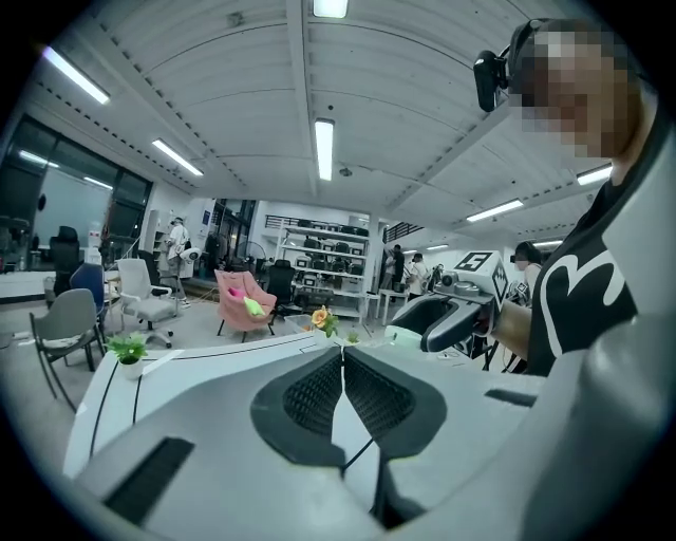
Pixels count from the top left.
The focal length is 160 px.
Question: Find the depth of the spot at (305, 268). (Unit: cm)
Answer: roughly 340.3 centimeters

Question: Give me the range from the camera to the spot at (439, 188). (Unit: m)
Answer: roughly 2.521 meters

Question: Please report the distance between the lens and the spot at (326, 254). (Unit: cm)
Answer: roughly 358.5 centimeters

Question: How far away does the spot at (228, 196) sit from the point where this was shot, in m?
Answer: roughly 3.674 meters

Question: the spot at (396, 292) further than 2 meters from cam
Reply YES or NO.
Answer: YES

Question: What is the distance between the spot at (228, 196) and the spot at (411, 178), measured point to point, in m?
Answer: roughly 4.529 meters

